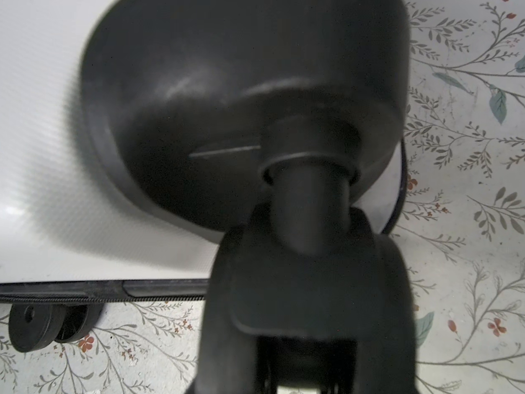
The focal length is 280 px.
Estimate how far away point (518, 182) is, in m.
0.250
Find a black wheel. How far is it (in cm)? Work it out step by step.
Position in the image: (37, 321)
Edge pixels: (8, 327), (60, 328)
Apparent size = √((60 - 8)² + (328 - 327)²) = 52 px
Actual size ≈ 4.7 cm
Distance = focal length · actual size / apparent size = 280 · 4.7 / 52 = 25.3 cm
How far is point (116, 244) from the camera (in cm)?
9.1
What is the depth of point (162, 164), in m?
0.069
